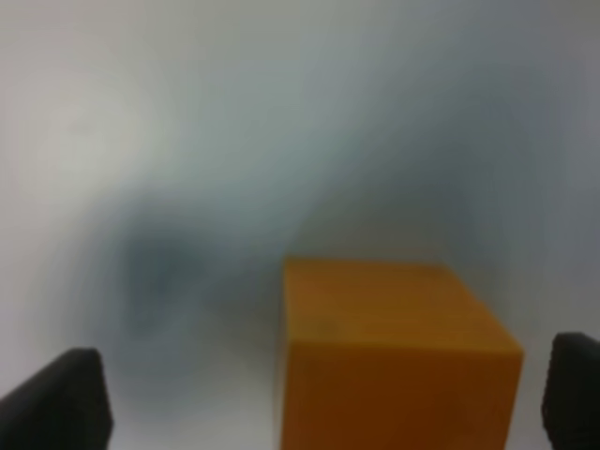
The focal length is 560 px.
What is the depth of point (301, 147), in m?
0.12
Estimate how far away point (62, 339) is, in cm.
13.0
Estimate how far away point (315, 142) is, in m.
0.12
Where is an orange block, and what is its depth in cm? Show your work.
Position in the image: (394, 356)
Edges: (286, 353), (522, 358)
Span in the image = sqrt((522 - 286)^2 + (358 - 353)^2) = 236 px
Real span ≈ 3.9 cm
Depth = focal length * real span / span in the image = 560 * 3.9 / 236 = 9.3 cm
